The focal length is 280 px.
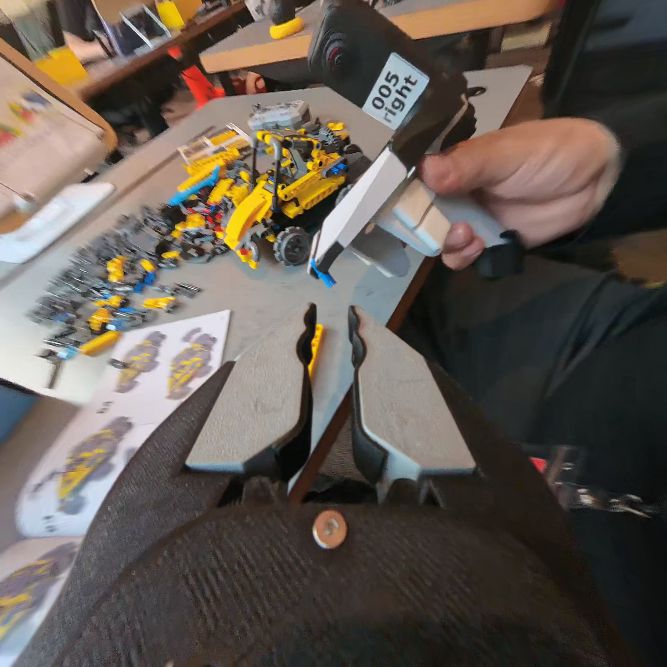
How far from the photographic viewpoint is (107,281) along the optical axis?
359 mm

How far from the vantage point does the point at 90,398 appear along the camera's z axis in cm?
25.6

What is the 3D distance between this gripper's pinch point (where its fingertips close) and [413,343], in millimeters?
253

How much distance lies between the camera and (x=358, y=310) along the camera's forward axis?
0.408 ft

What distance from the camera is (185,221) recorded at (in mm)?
403

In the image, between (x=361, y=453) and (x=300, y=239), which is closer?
(x=361, y=453)

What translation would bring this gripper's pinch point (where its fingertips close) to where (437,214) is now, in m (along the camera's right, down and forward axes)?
(0.058, -0.051, 0.003)

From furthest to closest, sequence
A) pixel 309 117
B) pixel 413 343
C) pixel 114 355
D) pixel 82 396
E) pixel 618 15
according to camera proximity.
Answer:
pixel 618 15 > pixel 309 117 > pixel 413 343 > pixel 114 355 > pixel 82 396

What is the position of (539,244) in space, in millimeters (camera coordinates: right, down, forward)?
(140, -61, 191)

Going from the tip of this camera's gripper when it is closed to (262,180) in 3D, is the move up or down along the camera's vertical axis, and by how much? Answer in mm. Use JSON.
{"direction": "up", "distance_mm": 151}

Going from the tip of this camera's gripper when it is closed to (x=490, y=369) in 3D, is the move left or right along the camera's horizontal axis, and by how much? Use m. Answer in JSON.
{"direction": "right", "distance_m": 0.168}

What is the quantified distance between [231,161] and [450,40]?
0.41m

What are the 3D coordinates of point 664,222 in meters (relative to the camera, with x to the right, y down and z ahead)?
(0.228, -0.077, 0.192)

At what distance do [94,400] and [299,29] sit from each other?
762mm

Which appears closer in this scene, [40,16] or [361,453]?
[361,453]

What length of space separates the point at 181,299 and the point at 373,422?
306mm

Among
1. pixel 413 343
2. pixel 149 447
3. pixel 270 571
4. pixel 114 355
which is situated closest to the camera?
pixel 270 571

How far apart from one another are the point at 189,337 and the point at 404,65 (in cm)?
27.4

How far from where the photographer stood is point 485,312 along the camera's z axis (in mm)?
322

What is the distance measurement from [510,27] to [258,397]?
37.46 inches

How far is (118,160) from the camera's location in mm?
1726

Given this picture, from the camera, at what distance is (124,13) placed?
55.15 inches

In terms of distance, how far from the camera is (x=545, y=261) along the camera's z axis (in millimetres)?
330

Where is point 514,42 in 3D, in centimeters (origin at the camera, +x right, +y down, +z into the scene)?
(104.8, -168.7, 162.2)

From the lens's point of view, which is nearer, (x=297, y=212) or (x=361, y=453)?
(x=361, y=453)

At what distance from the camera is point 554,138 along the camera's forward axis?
15.3 cm

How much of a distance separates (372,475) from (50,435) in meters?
0.32
